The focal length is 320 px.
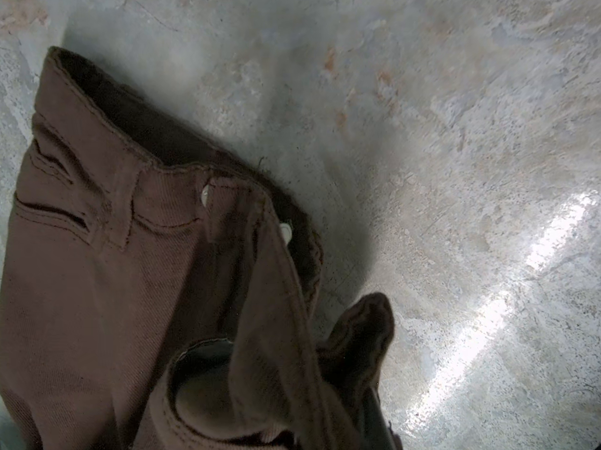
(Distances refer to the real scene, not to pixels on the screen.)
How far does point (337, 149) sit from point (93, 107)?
142mm

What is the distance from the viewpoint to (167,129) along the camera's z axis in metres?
0.19

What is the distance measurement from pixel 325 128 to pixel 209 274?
106mm

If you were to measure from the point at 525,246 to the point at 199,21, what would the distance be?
0.638 ft

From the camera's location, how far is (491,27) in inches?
4.94

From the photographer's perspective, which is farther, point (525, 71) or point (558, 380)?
point (558, 380)

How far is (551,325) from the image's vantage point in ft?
0.48

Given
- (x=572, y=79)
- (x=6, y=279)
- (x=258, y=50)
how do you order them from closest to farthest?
(x=572, y=79) < (x=258, y=50) < (x=6, y=279)

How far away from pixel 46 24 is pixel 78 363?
22.9cm

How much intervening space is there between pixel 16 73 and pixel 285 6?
0.627 ft

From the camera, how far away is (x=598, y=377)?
0.471 ft

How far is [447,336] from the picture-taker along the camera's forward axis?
0.552ft

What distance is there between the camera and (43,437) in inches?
13.06

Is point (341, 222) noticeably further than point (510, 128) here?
Yes

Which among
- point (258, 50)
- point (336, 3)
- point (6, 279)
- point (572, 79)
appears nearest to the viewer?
point (572, 79)

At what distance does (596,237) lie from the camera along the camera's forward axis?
0.13 metres

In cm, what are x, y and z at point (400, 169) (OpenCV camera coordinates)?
(5.0, -2.6, 15.5)

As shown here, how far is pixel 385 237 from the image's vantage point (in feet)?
0.55

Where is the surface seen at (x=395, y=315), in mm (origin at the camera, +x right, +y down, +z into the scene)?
(54, 47, 176)

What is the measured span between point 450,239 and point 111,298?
0.22 meters

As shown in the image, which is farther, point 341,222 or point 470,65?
point 341,222

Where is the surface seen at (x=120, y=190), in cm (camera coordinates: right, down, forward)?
(-10.5, -2.0, 20.9)

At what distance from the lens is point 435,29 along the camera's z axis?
0.13 m
